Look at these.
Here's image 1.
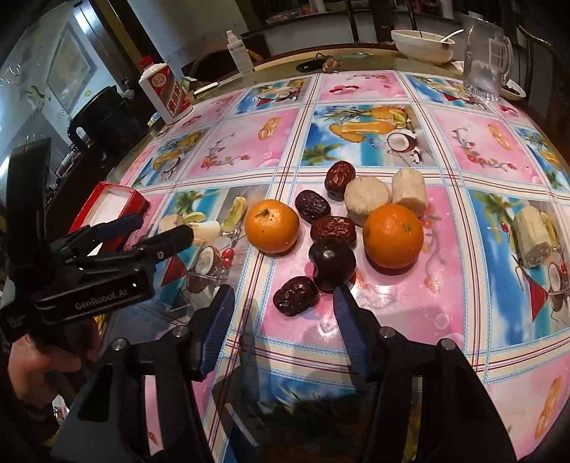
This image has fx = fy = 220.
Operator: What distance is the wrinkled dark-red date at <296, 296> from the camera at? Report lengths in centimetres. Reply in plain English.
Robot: From where the picture was taken, the wrinkled dark-red date at <296, 296> is about 12.0cm away.
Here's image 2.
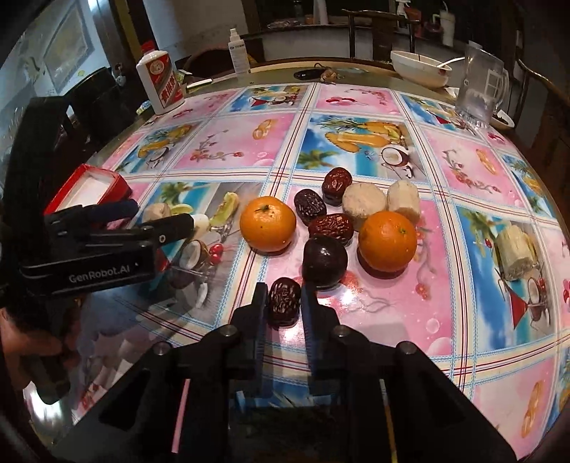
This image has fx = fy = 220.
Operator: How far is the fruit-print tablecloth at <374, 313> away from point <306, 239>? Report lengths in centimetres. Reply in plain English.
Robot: From the fruit-print tablecloth at <374, 313> to point <306, 239> it is 6.7cm.
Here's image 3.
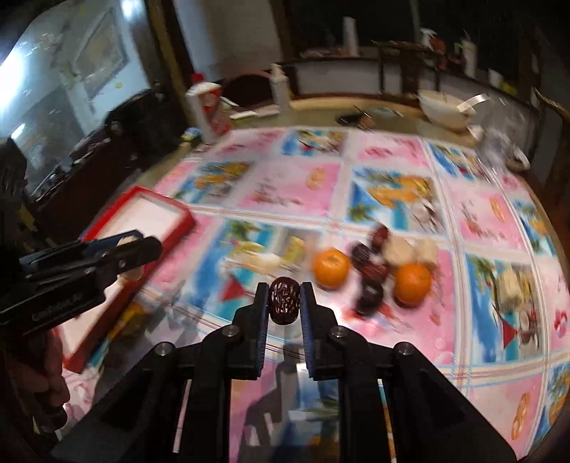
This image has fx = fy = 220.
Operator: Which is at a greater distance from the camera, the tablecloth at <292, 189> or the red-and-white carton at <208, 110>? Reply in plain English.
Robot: Comparing the red-and-white carton at <208, 110> and the tablecloth at <292, 189>, the more distant object is the red-and-white carton.
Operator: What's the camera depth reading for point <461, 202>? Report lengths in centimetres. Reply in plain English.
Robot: Along the camera's viewing axis, point <461, 202> is 23.2cm out.
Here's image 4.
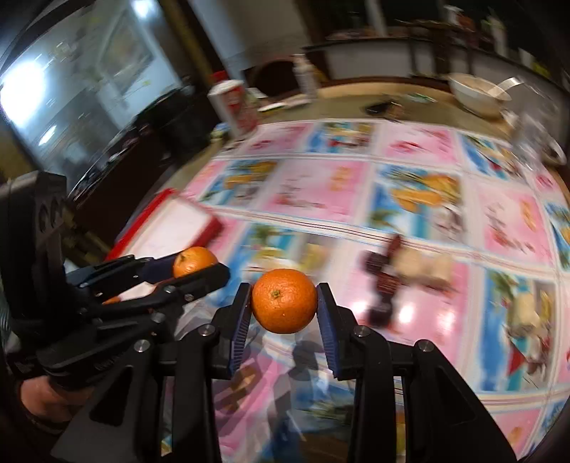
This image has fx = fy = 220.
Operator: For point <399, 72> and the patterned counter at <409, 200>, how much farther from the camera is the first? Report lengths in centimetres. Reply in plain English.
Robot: The camera's distance to point <399, 72> is greater than its distance to the patterned counter at <409, 200> by 67.7cm.
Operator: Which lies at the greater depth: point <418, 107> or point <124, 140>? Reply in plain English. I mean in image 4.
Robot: Out of point <418, 107> and point <124, 140>, the one further from the camera is point <124, 140>.
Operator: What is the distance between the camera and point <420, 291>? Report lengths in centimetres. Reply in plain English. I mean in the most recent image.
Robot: In camera coordinates, point <420, 291> has a depth of 17.3cm.
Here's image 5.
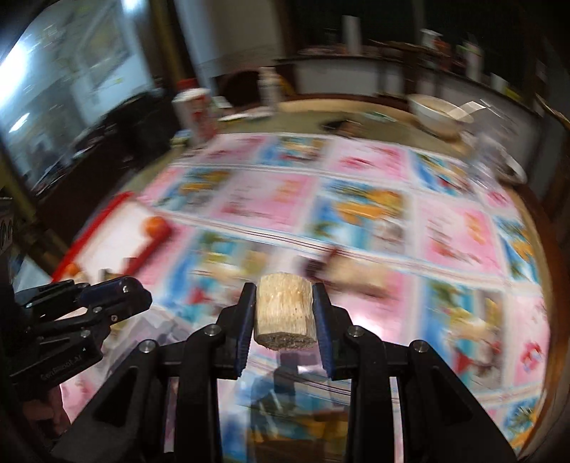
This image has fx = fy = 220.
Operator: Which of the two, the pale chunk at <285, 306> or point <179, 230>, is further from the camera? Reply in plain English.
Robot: As for the pale chunk at <285, 306> and point <179, 230>, the farther away is point <179, 230>.
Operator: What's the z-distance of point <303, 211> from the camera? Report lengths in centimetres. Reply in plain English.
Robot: The distance from the camera to point <303, 211> comes out to 29.6cm.
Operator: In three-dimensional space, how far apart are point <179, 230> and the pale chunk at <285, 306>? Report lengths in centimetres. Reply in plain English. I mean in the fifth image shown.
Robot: The segment joining point <179, 230> and the pale chunk at <285, 306> has a length of 27.0cm.
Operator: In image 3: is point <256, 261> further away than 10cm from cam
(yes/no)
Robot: Yes
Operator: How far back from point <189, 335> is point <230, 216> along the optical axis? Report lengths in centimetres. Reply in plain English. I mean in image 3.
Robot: The difference in camera distance, point <230, 216> minus point <189, 335>, is 10.5cm.
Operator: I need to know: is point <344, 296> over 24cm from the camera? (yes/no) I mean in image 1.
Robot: No
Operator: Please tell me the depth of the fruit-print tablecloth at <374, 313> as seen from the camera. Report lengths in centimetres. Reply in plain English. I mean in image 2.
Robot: The fruit-print tablecloth at <374, 313> is at a depth of 11.5cm.
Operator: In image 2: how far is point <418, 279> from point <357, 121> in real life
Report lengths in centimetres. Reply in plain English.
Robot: The direct distance between point <357, 121> and point <418, 279> works out to 20.9cm.
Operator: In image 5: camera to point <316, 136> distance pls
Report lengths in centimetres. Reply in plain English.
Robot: Along the camera's viewing axis, point <316, 136> is 44.3cm out.
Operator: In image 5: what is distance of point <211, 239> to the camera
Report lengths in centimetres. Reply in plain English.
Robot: Point <211, 239> lies at roughly 29.1cm from the camera.
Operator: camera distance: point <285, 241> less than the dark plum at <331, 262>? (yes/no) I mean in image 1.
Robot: No
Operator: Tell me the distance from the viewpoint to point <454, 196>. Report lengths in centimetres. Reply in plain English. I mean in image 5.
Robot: Point <454, 196> has a depth from the camera of 27.3cm.
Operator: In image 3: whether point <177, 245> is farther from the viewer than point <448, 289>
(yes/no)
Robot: Yes
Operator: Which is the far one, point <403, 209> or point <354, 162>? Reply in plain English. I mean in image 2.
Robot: For point <403, 209> versus point <354, 162>, the deeper object is point <354, 162>.
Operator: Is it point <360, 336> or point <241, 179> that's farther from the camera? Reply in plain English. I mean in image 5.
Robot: Of point <360, 336> and point <241, 179>, the one with the larger depth is point <241, 179>.
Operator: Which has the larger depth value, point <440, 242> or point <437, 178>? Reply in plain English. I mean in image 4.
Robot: From the camera's viewpoint, the farther of point <440, 242> and point <437, 178> is point <437, 178>.
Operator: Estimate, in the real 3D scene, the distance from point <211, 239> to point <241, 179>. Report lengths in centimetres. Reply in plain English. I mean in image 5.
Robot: The actual distance between point <211, 239> and point <241, 179> is close to 13.2cm.
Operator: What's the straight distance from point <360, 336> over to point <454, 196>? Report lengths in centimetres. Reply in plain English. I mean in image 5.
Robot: Going straight from point <360, 336> to point <454, 196> covers 33.7cm.
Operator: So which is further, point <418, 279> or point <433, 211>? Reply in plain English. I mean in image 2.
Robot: Ranking point <418, 279> and point <433, 211> by depth, the farther comes out as point <433, 211>.
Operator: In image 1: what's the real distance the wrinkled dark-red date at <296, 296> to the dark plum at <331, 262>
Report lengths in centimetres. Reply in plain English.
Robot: The distance from the wrinkled dark-red date at <296, 296> to the dark plum at <331, 262> is 2.8cm.
